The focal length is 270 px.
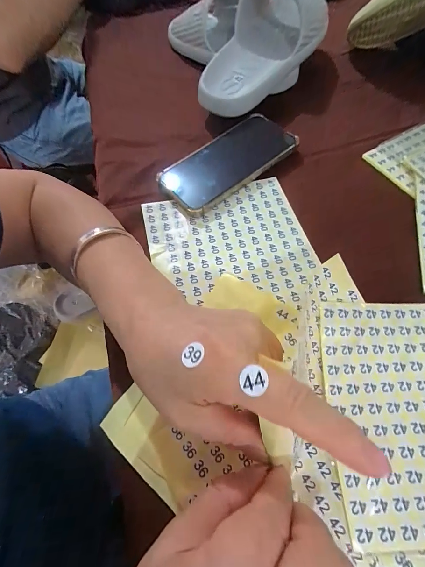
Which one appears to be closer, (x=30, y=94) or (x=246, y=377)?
(x=246, y=377)

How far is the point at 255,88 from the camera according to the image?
338mm

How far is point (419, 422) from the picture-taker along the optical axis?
197 mm

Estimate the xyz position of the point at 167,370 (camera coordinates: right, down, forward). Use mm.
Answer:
(-23, 44, 139)

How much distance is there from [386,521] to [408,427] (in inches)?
2.39

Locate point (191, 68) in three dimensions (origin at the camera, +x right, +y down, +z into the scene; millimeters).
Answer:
(-33, -339, 430)

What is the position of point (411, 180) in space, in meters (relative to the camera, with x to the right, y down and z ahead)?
(0.223, -0.115, 0.307)

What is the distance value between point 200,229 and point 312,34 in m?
0.338

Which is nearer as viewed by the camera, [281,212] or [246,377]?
[246,377]

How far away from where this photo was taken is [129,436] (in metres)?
0.196

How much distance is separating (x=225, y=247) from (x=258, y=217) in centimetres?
5.2

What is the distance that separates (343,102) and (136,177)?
304 mm

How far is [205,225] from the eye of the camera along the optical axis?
0.285 meters

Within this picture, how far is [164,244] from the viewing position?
27.4 centimetres

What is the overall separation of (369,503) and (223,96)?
0.412 meters

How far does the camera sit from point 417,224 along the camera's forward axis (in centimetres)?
27.6

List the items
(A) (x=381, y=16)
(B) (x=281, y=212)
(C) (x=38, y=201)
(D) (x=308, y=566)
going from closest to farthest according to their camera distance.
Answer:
(D) (x=308, y=566)
(C) (x=38, y=201)
(B) (x=281, y=212)
(A) (x=381, y=16)

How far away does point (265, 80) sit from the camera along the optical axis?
34.4cm

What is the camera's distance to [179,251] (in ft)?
0.880

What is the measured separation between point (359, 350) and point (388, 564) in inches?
5.00

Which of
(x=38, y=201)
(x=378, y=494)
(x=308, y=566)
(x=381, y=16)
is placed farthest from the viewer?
(x=381, y=16)

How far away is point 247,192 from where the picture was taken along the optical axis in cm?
30.3

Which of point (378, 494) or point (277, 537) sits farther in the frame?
point (378, 494)
